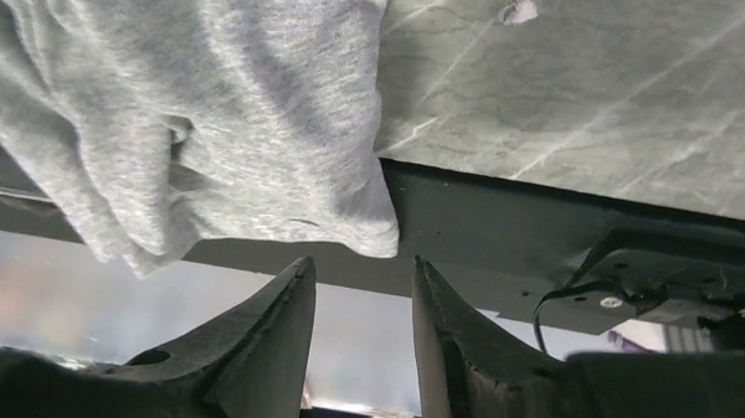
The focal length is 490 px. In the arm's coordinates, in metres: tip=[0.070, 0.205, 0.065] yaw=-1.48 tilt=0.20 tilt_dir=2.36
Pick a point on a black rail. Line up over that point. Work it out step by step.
Black rail: pixel (556, 248)
Where the gripper would land: (384, 159)
Error right in the picture ~ 0.080 m
Error up in the picture ~ -0.069 m
Picture right, in the arm's axes = (cos(yaw), sin(yaw)) = (cos(-1.48), sin(-1.48)) = (0.091, -0.996)
Picture up, in the arm's axes = (-sin(yaw), cos(yaw)) = (0.996, 0.091)
Move = error right * picture right + error up * picture up = 0.080 * (0.091, -0.996) + (-0.069) * (0.996, 0.091) = (-0.061, -0.086) m
Goal = tip + move = (0.070, 0.205) + (-0.061, -0.086) = (0.009, 0.119) m
Distance to move = sqrt((-0.061)**2 + (-0.086)**2) = 0.105 m
Lined up already (within 0.02 m)? 0.105 >= 0.02, so no
